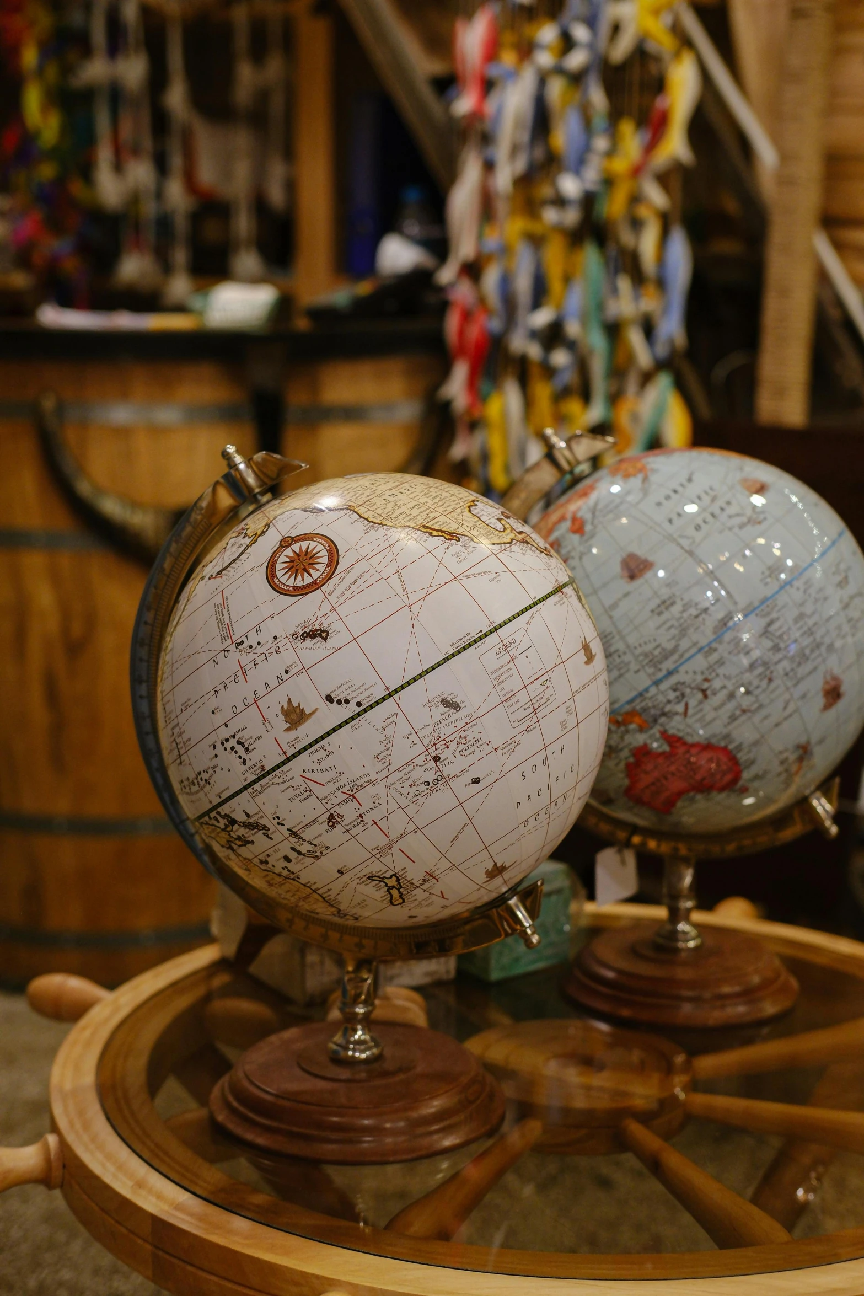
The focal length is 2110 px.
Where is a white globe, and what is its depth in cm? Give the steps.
Position in the image: (384, 700)
Endpoints: (247, 517), (516, 883)
Span in the image = sqrt((516 - 247)^2 + (883 - 517)^2) = 454 px
Actual span: about 30.0 cm
Depth = focal length * actual span / span in the image = 2110 * 30.0 / 454 = 139.4 cm
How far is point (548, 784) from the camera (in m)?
1.42
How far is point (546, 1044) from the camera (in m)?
1.65
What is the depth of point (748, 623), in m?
1.57
